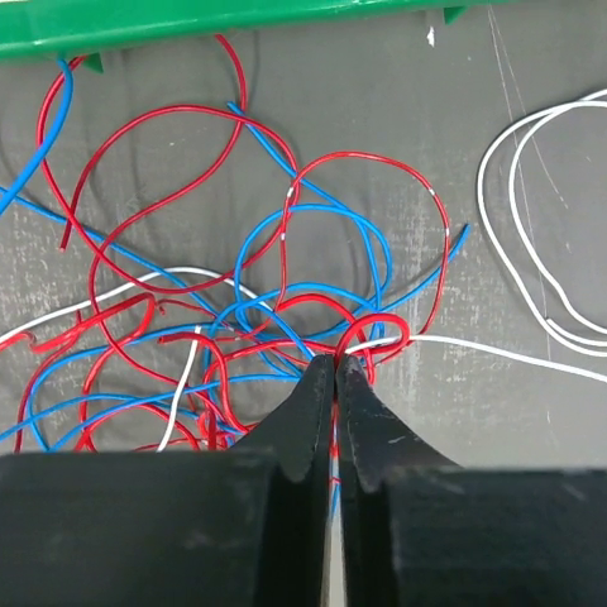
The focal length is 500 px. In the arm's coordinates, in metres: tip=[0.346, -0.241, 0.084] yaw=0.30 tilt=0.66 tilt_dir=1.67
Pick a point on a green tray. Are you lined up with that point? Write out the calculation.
Green tray: at (29, 28)
Going straight down, the gripper lands at: (314, 314)
Gap right in the image ~ -0.074 m
Gap up in the image ~ 0.092 m
Image right, in the arm's axes = (cos(yaw), sin(yaw)) = (cos(0.30), sin(0.30)) = (0.955, 0.296)
Image up, in the arm's axes = (-sin(yaw), cos(yaw)) = (-0.296, 0.955)
Move = gap right * image right + gap up * image up = -0.074 * (0.955, 0.296) + 0.092 * (-0.296, 0.955) = (-0.098, 0.066) m
Target = tip + move = (0.346, -0.241) + (-0.098, 0.066) = (0.248, -0.175) m
Distance to move = sqrt((-0.098)**2 + 0.066**2) = 0.118 m
Lined up (within 0.02 m)? 0.118 >= 0.02, so no
